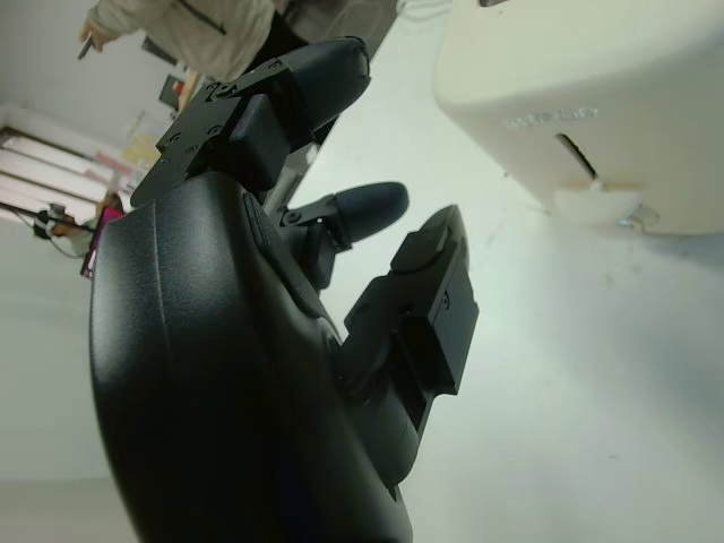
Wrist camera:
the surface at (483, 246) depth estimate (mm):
270
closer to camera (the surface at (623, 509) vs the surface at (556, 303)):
surface at (623, 509)
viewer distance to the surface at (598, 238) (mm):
211
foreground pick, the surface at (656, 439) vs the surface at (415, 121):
surface at (656, 439)
